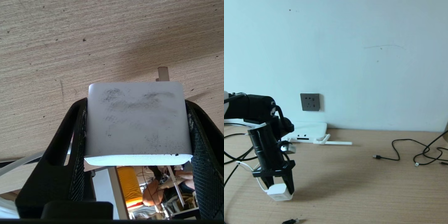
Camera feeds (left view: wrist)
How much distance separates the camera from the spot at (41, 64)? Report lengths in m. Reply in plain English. It's about 0.126 metres away.
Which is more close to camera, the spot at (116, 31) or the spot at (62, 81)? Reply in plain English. The spot at (116, 31), I think.
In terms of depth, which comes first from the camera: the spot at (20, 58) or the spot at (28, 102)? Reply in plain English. The spot at (20, 58) is nearer.
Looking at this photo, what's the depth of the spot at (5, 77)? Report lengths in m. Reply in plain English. Maybe 0.128 metres.
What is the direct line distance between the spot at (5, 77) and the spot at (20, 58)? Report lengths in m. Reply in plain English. They're about 0.019 metres apart.
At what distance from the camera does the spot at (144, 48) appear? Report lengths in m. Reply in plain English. 0.132 metres, roughly.
